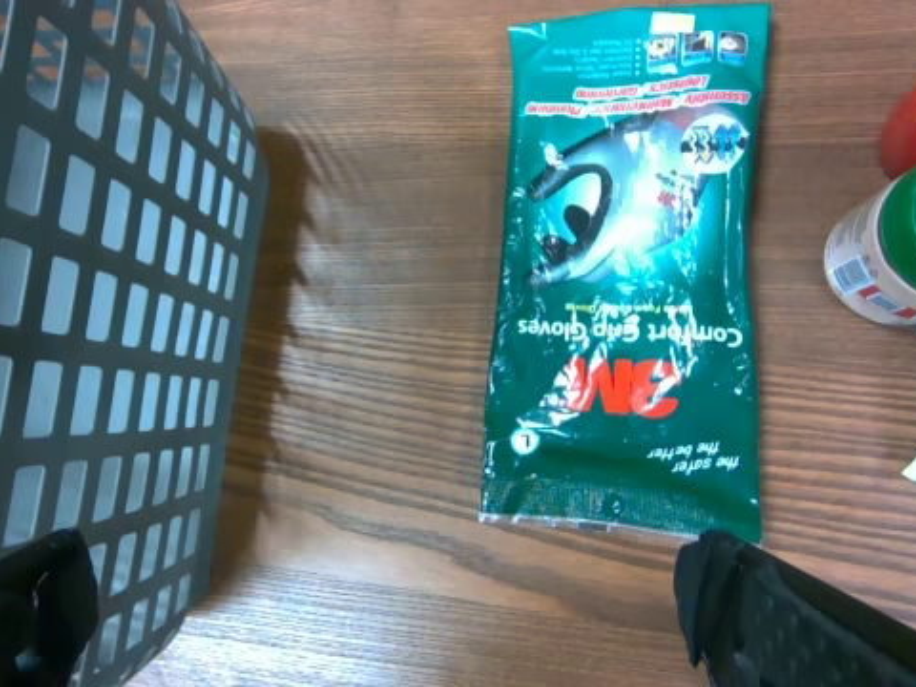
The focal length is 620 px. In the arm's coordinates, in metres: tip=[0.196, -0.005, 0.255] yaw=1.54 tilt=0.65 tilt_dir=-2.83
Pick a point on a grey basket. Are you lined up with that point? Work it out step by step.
Grey basket: at (31, 201)
Spot straight below the gripper: (507, 473)
Offset right in the image ≈ -0.134 m
Offset up in the image ≈ 0.093 m
Image right, in the arm's axes = (cos(yaw), sin(yaw)) = (cos(1.54), sin(1.54)) = (0.031, 1.000)
Image up, in the arm's axes = (-sin(yaw), cos(yaw)) = (-1.000, 0.031)
Move = offset right * image right + offset up * image up = -0.134 * (0.031, 1.000) + 0.093 * (-1.000, 0.031) = (-0.097, -0.131) m
Target = tip + move = (0.196, -0.005) + (-0.097, -0.131) = (0.099, -0.136) m
Distance to move = sqrt((-0.097)^2 + (-0.131)^2) = 0.163 m
Lined up (within 0.02 m)? 0.163 >= 0.02, so no
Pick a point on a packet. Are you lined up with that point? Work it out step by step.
Packet: at (624, 374)
Spot straight below the gripper: (507, 473)
Offset right in the image ≈ 0.063 m
Offset up in the image ≈ 0.053 m
Image right, in the arm's axes = (cos(yaw), sin(yaw)) = (cos(1.54), sin(1.54)) = (0.031, 1.000)
Image up, in the arm's axes = (-sin(yaw), cos(yaw)) = (-1.000, 0.031)
Move = offset right * image right + offset up * image up = 0.063 * (0.031, 1.000) + 0.053 * (-1.000, 0.031) = (-0.051, 0.065) m
Target = tip + move = (0.196, -0.005) + (-0.051, 0.065) = (0.145, 0.060) m
Distance to move = sqrt((-0.051)^2 + 0.065^2) = 0.083 m
Lined up (within 0.02 m)? 0.083 >= 0.02, so no
